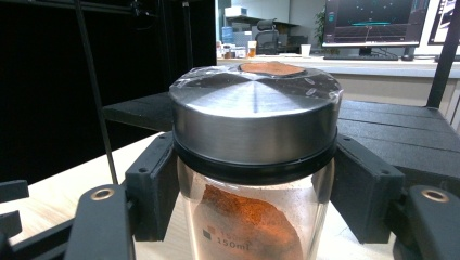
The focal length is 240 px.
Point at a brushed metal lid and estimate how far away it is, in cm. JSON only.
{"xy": [256, 118], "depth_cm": 6.1}
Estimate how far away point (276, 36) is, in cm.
289.2
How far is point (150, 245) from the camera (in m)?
0.274
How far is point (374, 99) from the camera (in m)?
1.272
